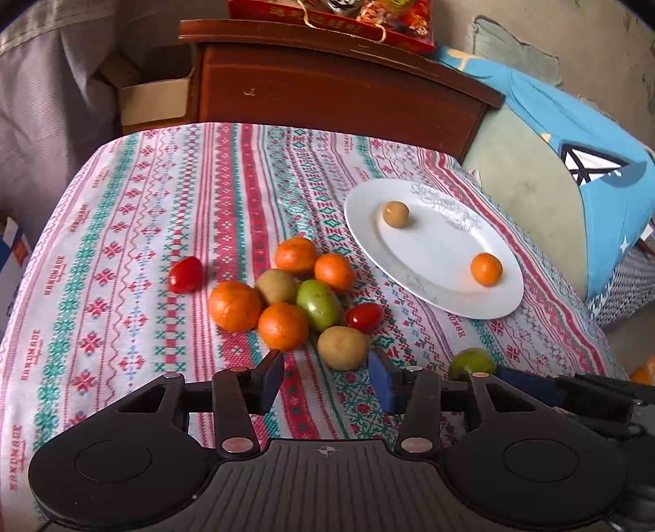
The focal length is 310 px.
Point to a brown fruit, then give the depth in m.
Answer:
(343, 348), 0.172 m

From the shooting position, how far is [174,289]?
185 mm

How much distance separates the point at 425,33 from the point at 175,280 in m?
0.624

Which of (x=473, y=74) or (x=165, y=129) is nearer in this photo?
(x=165, y=129)

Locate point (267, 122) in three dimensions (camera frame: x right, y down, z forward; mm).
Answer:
(-82, -214, 363)

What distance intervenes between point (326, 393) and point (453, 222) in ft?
0.872

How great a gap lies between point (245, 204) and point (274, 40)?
0.684 feet

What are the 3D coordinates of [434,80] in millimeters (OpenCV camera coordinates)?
(151, -290, 351)

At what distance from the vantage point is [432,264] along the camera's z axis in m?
0.273

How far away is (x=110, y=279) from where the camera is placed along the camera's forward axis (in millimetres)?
184

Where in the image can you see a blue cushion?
(594, 171)

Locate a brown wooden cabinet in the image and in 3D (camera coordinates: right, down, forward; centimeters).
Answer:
(328,89), at (-0.2, -25.5, 34.8)

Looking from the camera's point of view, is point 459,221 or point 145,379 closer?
point 145,379

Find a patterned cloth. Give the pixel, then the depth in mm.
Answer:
(123, 228), 216 mm

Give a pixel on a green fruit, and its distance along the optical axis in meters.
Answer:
(318,305), 0.190 meters

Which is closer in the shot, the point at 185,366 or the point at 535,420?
the point at 535,420

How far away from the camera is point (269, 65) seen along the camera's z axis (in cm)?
30.3

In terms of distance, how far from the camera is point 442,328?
0.225 m

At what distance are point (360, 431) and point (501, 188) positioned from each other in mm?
456

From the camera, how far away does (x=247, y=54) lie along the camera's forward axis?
0.929 feet

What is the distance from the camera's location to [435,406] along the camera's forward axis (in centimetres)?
7.8

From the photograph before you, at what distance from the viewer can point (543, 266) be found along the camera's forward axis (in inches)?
12.94
